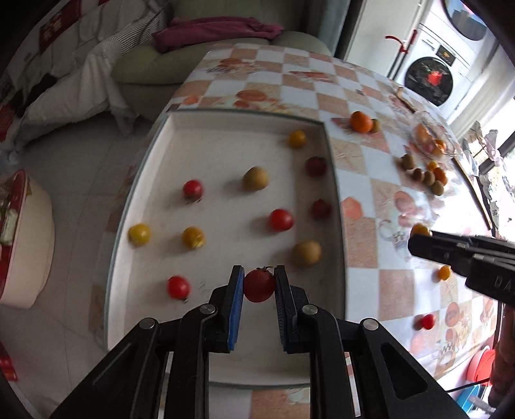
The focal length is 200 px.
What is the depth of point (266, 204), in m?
0.210
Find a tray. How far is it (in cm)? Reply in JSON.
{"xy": [331, 181], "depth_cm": 20.2}
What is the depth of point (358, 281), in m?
0.190
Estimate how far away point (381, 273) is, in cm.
19.4
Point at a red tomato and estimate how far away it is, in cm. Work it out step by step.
Pixel: (259, 285)
Endpoints: (256, 268), (262, 302)
Size in the image = √((262 − 256)² + (302 − 268)²) = 35 px
Actual size ≈ 2.1 cm
Depth = focal length × actual size ÷ size in the image = 200 × 2.1 ÷ 35 = 12.0 cm
